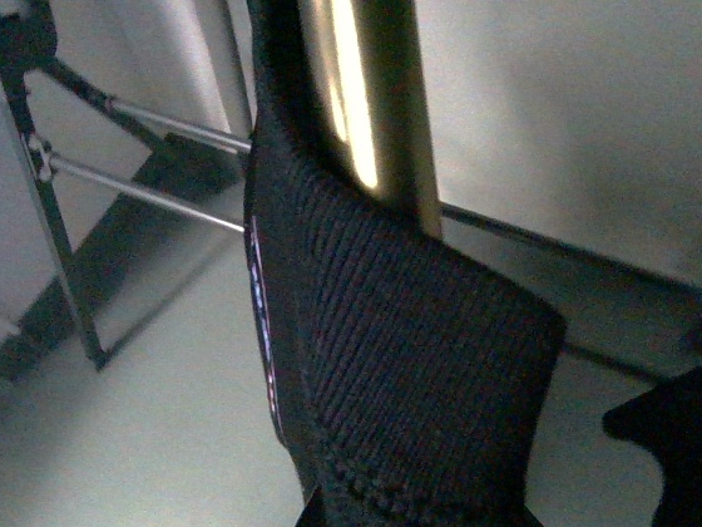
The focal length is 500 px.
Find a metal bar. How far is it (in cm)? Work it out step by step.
Position in the image: (374, 102)
Opposite edges: (321, 125), (426, 112)
Span in the image = sqrt((426 - 321)^2 + (125 - 112)^2) = 106 px
Real span: about 1.7 cm
Distance = focal length * real span / span in the image = 500 * 1.7 / 106 = 8.0 cm
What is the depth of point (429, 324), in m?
0.061
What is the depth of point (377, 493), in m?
0.063
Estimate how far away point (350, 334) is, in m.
0.064
